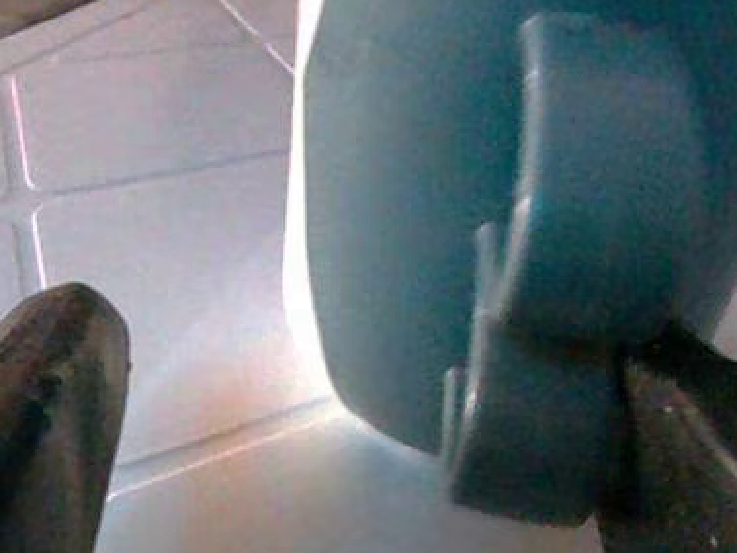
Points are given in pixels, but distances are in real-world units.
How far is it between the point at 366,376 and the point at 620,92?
2.29 inches

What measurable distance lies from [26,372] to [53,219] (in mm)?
141

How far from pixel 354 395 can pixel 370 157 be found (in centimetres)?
3.7

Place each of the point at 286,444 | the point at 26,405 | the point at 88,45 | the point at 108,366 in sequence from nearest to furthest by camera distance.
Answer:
the point at 26,405
the point at 108,366
the point at 286,444
the point at 88,45

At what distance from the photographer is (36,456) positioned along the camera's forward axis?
0.217ft

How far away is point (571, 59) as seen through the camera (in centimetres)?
7.8

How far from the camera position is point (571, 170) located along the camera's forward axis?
0.242 ft

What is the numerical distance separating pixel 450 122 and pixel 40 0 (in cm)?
38.2

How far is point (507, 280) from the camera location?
7.8 centimetres

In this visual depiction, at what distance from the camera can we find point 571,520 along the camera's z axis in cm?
8.7

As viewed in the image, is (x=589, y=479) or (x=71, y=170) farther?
(x=71, y=170)

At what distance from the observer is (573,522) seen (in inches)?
3.44

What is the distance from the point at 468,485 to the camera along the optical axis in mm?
85

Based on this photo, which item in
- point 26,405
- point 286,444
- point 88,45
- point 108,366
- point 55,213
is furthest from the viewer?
point 88,45

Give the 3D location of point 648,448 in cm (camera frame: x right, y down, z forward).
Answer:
(2.6, 1.6, 7.7)

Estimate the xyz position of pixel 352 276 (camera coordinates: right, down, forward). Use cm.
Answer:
(-0.2, 0.0, 11.6)

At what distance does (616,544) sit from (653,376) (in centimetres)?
2.0

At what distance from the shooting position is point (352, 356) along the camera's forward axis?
12.0cm

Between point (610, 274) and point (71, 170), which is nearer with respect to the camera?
point (610, 274)

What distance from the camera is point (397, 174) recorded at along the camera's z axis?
0.101 meters

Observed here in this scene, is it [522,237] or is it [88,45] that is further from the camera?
[88,45]

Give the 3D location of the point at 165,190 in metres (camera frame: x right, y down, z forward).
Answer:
(-0.057, -0.024, 0.218)
